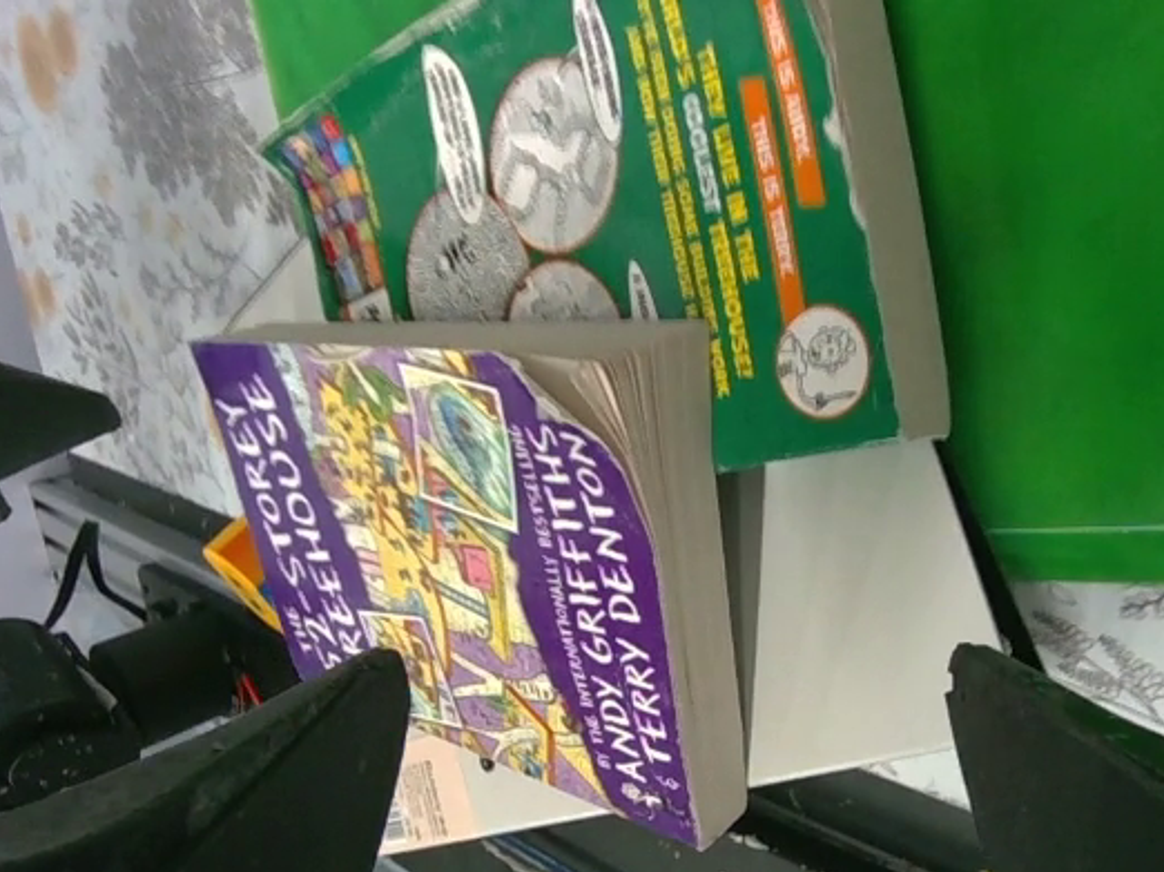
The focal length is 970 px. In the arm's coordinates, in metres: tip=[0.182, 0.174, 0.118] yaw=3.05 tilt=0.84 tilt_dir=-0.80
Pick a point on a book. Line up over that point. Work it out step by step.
Book: pixel (578, 157)
Where the gripper would land: (950, 513)
Error right in the image ≈ -0.095 m
Error up in the image ≈ 0.075 m
Image right, in the arm's axes = (cos(yaw), sin(yaw)) = (cos(3.05), sin(3.05)) = (-0.996, 0.091)
Image up, in the arm's axes = (-sin(yaw), cos(yaw)) = (-0.091, -0.996)
Move = error right · image right + error up · image up = -0.095 · (-0.996, 0.091) + 0.075 · (-0.091, -0.996) = (0.088, -0.083) m
Target = tip + move = (0.182, 0.174) + (0.088, -0.083) = (0.270, 0.091) m
Distance to move = √(0.088² + (-0.083)²) = 0.121 m
Lined up already (within 0.02 m)? 0.121 ≥ 0.02, so no
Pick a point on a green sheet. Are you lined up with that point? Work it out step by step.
Green sheet: pixel (1058, 90)
Where the gripper would land: (950, 513)
Error right in the image ≈ 0.005 m
Error up in the image ≈ 0.086 m
Image right, in the arm's axes = (cos(yaw), sin(yaw)) = (cos(3.05), sin(3.05)) = (-0.996, 0.091)
Image up, in the arm's axes = (-sin(yaw), cos(yaw)) = (-0.091, -0.996)
Move = error right · image right + error up · image up = 0.005 · (-0.996, 0.091) + 0.086 · (-0.091, -0.996) = (-0.013, -0.085) m
Target = tip + move = (0.182, 0.174) + (-0.013, -0.085) = (0.169, 0.089) m
Distance to move = √((-0.013)² + (-0.085)²) = 0.086 m
Lined up (within 0.02 m)? 0.086 ≥ 0.02, so no
